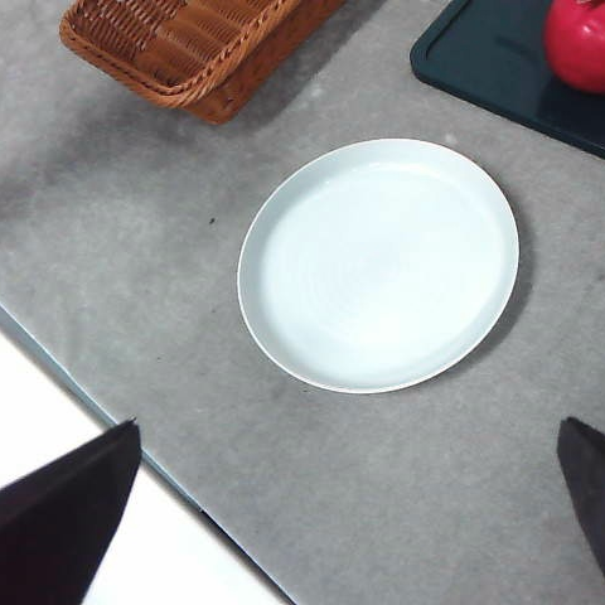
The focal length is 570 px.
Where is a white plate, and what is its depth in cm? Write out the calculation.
Location: (380, 259)
Endpoints: (238, 266), (517, 266)
Size in the image = 517 - 238 = 279 px
True size ≈ 18.5 cm
Depth = focal length · true size / size in the image = 570 · 18.5 / 279 = 37.8 cm
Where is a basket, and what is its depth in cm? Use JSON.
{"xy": [245, 34], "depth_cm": 41.5}
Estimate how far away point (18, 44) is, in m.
0.603
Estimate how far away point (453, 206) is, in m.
0.384
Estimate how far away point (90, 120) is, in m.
0.523
